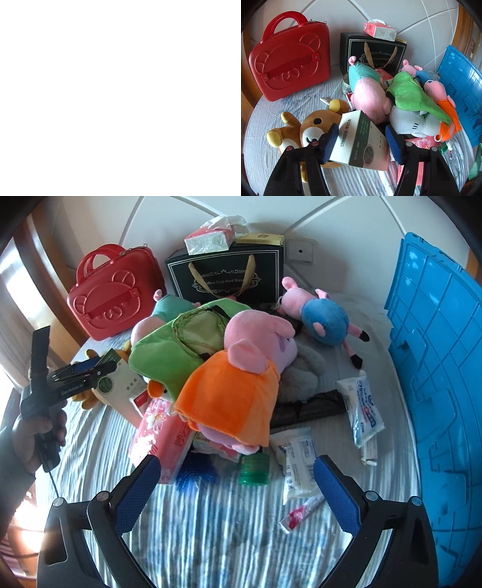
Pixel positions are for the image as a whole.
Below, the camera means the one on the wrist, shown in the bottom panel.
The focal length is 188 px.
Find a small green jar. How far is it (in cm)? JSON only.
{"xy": [254, 469], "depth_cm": 22.0}
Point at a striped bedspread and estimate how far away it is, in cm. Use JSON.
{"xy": [211, 528], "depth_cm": 21.2}
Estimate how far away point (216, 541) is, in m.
0.200
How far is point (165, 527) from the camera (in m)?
0.216
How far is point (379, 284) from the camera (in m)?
0.365
